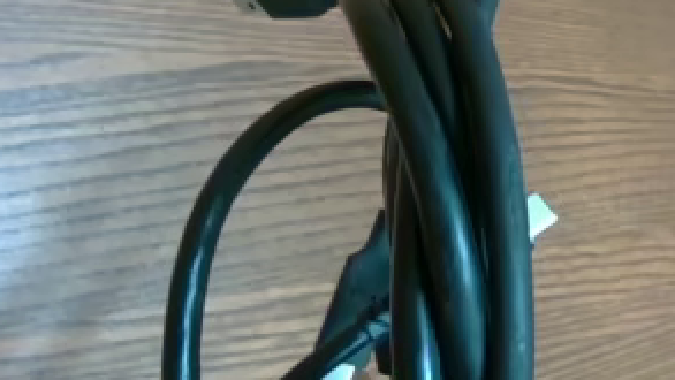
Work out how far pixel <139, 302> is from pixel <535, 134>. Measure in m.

0.286 m

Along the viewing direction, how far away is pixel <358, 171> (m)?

0.431 m

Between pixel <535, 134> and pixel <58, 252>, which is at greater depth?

pixel <535, 134>

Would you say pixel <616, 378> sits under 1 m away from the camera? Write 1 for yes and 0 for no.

1

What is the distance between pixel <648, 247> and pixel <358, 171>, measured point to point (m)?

0.258 m

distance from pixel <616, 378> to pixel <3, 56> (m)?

0.409 m

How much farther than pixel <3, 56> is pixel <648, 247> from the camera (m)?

0.189 m

